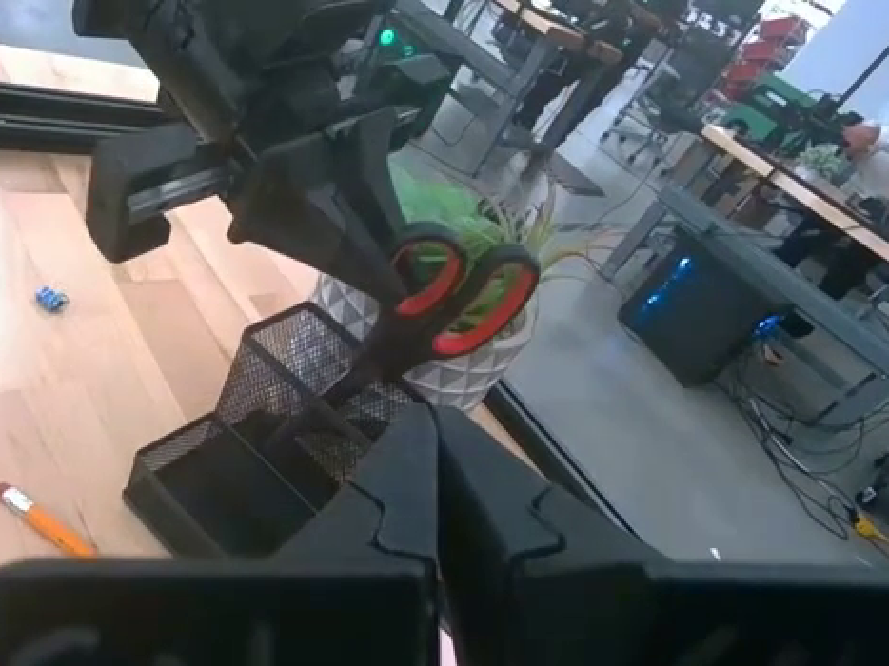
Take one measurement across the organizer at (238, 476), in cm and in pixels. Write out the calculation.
Actual size: about 14.3 cm
Opposite edges: (165, 544), (357, 340)
Size in the image = sqrt((357 - 165)^2 + (544 - 340)^2) = 280 px
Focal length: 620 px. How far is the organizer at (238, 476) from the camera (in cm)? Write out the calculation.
Depth = focal length * actual size / size in the image = 620 * 14.3 / 280 = 31.7 cm
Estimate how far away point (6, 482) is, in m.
0.300
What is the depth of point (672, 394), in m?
2.634
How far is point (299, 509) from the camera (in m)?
0.325
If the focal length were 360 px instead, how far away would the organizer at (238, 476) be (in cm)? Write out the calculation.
Depth = focal length * actual size / size in the image = 360 * 14.3 / 280 = 18.4 cm
